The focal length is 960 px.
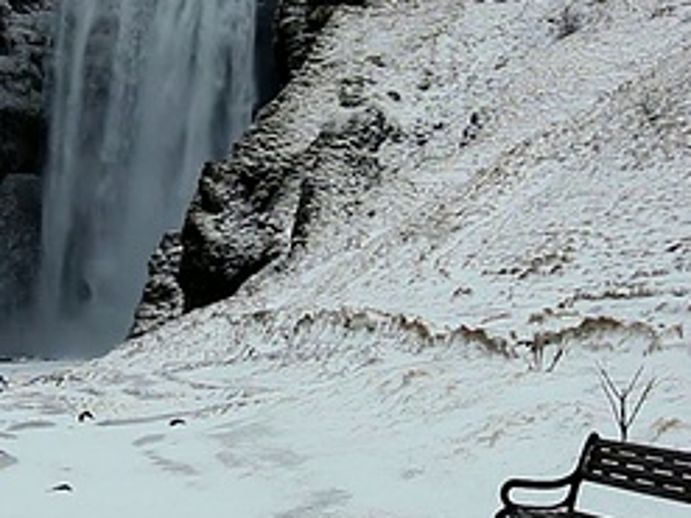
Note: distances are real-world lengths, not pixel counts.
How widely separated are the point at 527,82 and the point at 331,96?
17.3ft

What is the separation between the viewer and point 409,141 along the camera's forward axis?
2509cm

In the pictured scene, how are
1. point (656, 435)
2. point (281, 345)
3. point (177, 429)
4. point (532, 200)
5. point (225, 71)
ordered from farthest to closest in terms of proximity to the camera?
point (225, 71)
point (532, 200)
point (281, 345)
point (177, 429)
point (656, 435)

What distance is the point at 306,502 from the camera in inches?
277

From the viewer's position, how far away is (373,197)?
22.8 metres

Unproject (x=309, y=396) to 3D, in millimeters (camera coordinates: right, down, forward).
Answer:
(-458, 1623, 11421)

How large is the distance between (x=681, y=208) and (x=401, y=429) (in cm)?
856

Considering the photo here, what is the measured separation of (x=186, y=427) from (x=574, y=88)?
16.4 metres

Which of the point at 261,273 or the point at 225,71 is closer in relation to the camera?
the point at 261,273

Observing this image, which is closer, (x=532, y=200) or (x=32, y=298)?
(x=532, y=200)

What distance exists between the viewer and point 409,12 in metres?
30.8

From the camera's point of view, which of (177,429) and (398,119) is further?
(398,119)

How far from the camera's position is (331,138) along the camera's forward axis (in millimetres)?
24930

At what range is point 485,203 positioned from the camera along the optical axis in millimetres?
19744

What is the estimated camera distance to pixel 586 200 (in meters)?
17.8

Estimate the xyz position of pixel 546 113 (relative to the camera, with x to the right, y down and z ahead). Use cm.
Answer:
(460, -341, 2360)

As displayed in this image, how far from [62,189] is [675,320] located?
40727 mm

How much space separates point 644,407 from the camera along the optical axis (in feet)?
25.7

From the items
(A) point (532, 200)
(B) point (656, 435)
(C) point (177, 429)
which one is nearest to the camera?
(B) point (656, 435)

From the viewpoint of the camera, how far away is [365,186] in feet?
77.2

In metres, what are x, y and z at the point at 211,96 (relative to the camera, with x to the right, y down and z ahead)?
(-6.30, -7.53, 44.22)

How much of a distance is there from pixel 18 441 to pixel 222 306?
35.9 ft

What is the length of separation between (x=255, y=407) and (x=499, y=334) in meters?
3.16
